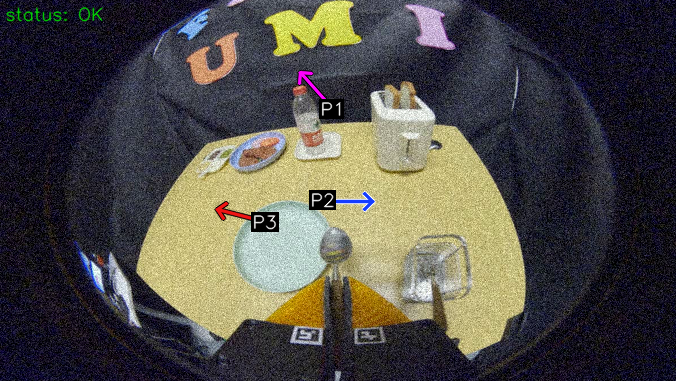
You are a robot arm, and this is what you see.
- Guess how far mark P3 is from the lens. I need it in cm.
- Approximately 42.9cm
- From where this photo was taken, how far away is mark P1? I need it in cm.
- Approximately 57.2cm
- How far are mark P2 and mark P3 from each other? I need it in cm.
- Approximately 41.1cm
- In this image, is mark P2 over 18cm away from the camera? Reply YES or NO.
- YES
